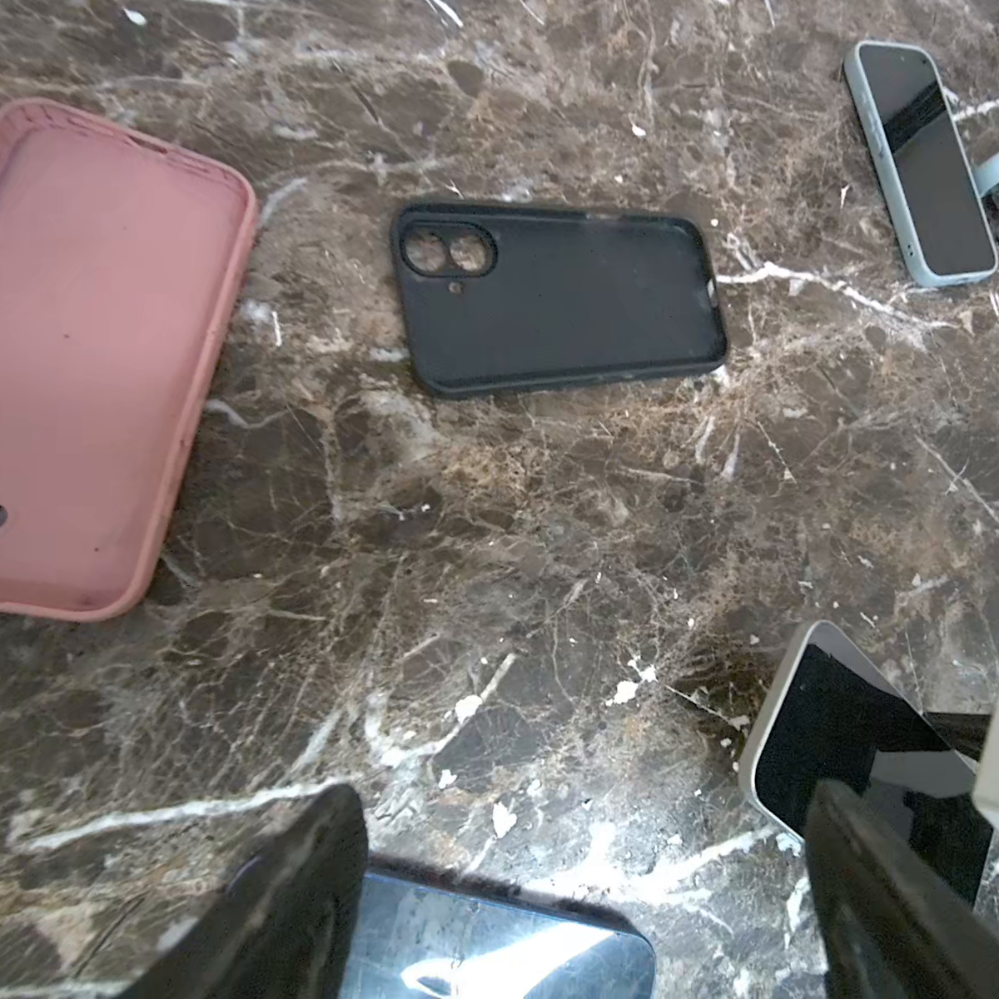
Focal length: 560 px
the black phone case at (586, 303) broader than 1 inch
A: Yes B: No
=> A: Yes
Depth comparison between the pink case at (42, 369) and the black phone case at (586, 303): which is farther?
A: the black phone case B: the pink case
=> A: the black phone case
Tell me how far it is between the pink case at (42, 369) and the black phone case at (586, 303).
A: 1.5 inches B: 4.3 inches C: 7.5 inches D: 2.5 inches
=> C: 7.5 inches
